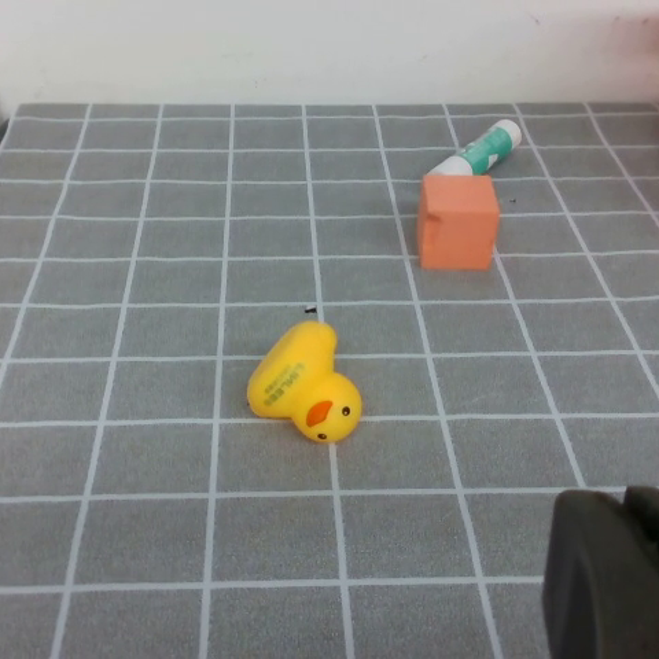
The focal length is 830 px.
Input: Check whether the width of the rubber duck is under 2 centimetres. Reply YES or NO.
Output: NO
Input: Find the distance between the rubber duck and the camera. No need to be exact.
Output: 33 centimetres
